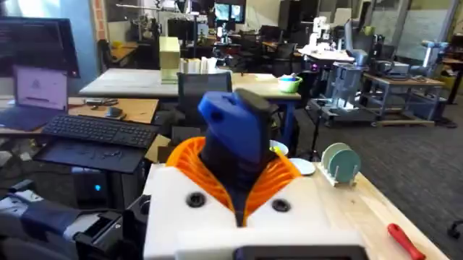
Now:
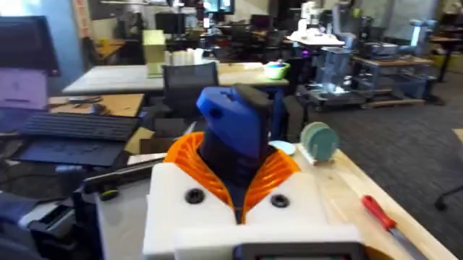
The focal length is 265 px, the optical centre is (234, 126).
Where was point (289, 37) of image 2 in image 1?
[300, 50]
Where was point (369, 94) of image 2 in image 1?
[379, 112]
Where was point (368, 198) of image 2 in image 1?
[395, 227]
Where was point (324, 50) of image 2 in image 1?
[335, 66]
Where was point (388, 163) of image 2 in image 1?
[397, 184]
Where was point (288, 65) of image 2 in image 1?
[301, 79]
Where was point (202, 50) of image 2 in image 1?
[215, 59]
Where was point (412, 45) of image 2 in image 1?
[424, 65]
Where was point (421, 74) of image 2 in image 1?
[432, 95]
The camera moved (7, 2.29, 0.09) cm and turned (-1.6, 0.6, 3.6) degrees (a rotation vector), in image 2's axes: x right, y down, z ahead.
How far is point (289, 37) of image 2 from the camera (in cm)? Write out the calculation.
In image 1: (300, 50)
Lens distortion: small
With the camera's turn undone = (300, 50) rotated by (1.6, -0.6, -3.6) degrees = (292, 38)
Shift in x = 292 - 289 = 3 px, too small to triangulate
Depth by eye: about 444.8 cm
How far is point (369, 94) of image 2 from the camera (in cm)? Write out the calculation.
In image 1: (379, 112)
Lens distortion: small
With the camera's turn undone = (379, 112) rotated by (1.6, -0.6, -3.6) degrees = (374, 96)
Shift in x = 374 - 369 = 5 px, too small to triangulate
Depth by eye: about 347.6 cm
